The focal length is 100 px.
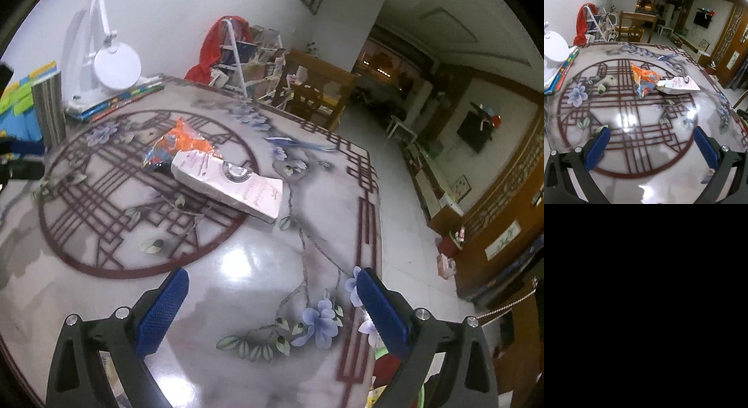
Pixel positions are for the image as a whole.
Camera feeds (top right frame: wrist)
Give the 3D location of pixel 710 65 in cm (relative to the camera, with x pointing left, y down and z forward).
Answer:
(-151.7, -84.4, 194.8)

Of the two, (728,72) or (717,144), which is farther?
(728,72)

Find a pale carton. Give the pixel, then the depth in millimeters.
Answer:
(679, 85), 282 millimeters

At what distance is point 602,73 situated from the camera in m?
0.328

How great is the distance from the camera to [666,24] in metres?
3.719

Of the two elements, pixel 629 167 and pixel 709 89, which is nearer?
pixel 629 167

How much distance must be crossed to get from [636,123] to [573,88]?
22.9 cm

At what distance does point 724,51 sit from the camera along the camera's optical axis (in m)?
1.670

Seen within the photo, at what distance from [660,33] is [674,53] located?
4.201 m

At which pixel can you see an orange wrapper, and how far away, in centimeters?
(644, 79), 27.5 centimeters

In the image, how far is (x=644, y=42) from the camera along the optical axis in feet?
8.529

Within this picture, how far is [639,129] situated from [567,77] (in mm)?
317

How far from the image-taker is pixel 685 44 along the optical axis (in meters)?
2.618

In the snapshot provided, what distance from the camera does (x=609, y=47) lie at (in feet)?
1.570

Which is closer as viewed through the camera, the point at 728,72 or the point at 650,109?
the point at 650,109

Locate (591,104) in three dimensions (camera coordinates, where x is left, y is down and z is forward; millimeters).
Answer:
(146, 8, 245)

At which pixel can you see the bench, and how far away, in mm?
(636, 160), 183 mm

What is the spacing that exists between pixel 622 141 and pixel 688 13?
432.6cm

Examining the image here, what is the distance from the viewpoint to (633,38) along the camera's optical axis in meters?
0.985

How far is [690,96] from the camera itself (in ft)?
1.101
